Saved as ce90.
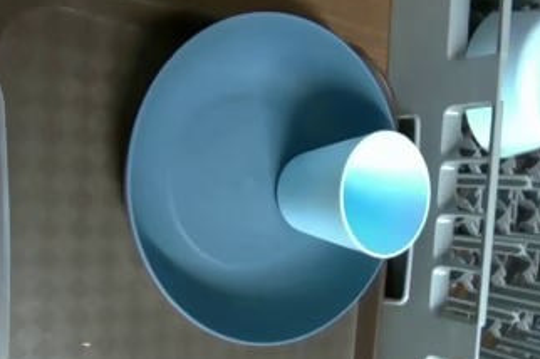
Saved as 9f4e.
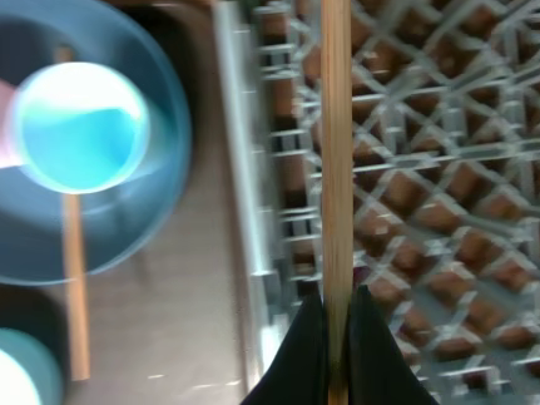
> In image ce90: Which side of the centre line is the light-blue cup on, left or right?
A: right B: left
A: right
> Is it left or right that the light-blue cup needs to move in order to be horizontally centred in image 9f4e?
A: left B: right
B: right
